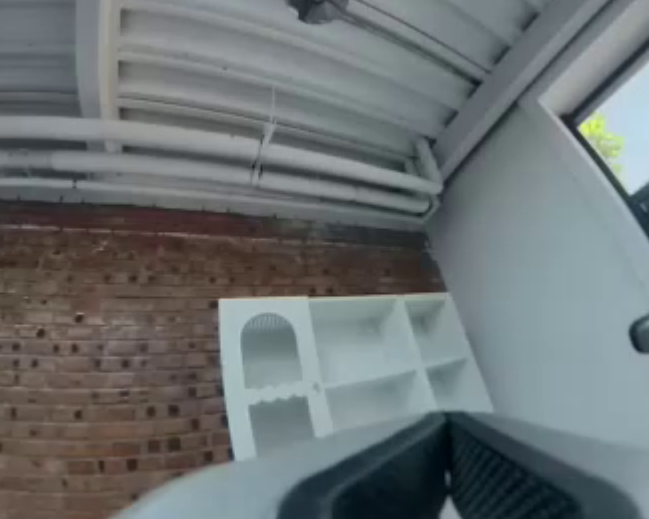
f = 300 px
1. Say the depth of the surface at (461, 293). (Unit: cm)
Its depth is about 162.3 centimetres.
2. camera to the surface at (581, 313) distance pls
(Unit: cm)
Around 92.3 centimetres.
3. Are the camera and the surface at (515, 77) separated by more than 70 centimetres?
yes
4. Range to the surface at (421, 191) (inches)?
About 61.3 inches.
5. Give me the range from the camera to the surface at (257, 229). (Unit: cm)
Its depth is about 160.9 centimetres.
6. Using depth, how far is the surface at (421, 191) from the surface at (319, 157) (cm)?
Roughly 58.9 centimetres in a straight line.
